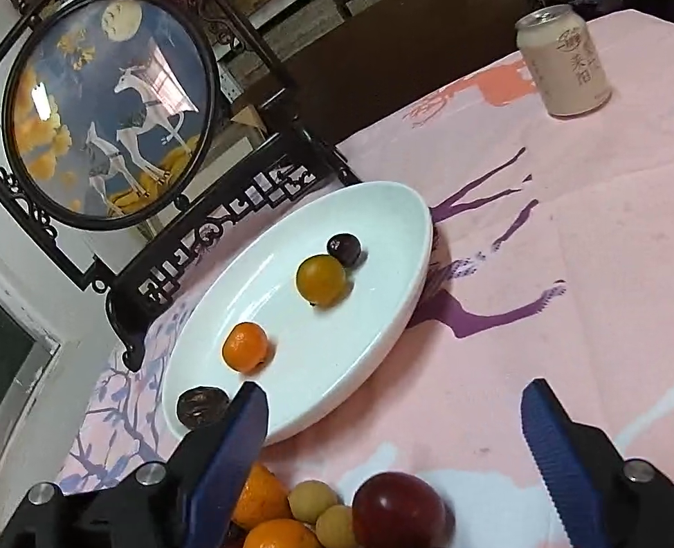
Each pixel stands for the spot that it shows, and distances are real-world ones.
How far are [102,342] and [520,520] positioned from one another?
1.504 metres

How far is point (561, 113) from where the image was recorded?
311 millimetres

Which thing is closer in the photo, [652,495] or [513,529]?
[652,495]

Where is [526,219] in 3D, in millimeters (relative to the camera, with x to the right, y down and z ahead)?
(119, -35, 250)

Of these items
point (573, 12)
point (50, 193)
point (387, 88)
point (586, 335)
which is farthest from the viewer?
point (387, 88)

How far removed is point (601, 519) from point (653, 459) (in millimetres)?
90

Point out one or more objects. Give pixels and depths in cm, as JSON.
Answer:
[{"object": "white plate", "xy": [388, 211], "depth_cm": 33.3}]

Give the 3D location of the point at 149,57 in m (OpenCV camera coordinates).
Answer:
(-0.233, -0.256, 0.429)

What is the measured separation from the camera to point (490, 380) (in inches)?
7.55

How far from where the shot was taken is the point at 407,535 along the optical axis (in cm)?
13.8

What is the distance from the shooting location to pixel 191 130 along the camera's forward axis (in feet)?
1.574

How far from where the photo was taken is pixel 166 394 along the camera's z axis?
321 mm

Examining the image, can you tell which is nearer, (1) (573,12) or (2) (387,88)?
(1) (573,12)

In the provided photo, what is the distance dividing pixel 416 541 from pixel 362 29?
1.149 m

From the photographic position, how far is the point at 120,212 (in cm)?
50.1

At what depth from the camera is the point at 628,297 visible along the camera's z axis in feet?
0.545

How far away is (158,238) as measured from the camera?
532 millimetres

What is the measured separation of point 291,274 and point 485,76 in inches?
14.17
